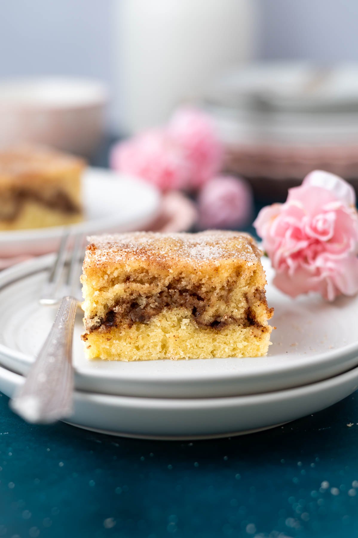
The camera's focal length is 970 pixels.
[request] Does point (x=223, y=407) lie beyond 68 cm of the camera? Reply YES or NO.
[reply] NO
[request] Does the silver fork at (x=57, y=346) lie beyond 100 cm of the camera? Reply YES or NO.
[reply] NO
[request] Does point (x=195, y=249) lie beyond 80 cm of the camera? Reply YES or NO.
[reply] NO
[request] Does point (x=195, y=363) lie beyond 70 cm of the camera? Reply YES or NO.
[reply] NO
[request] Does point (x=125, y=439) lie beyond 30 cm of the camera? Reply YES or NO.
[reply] YES
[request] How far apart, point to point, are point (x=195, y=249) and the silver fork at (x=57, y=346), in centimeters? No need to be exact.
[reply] About 10 cm apart.
